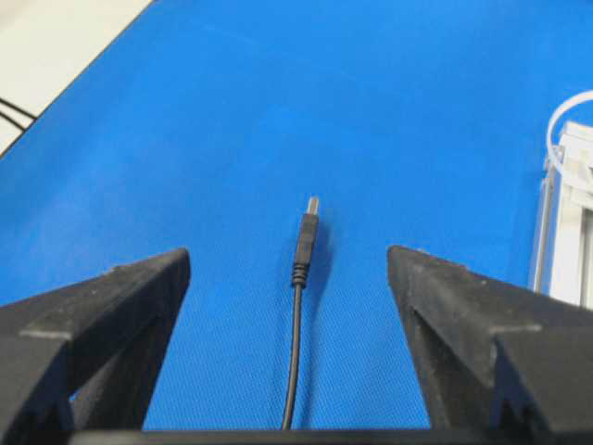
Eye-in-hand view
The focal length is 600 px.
**Depth to the spot at pixel 32,373, please. Answer in mm. Leave out the unit.**
85

**I want to know how far the spot at pixel 369,294 is from the camera. Answer in mm. Leave out the unit.**
269

**what depth is the spot at pixel 125,221 at
Answer in mm. Leave out the unit.**
286

**Let me know the depth of the spot at pixel 385,257. Answer in mm. Leave out the unit.**
281

**Range to the spot at pixel 341,171 (mm)? Leave out the unit.**
313

**I want to know how far the spot at pixel 162,357 is from the camera. Answer in mm. Leave out the unit.**
138

**how far away is the spot at pixel 134,326 from the camera in this shot
Answer in mm. Leave out the unit.**
120

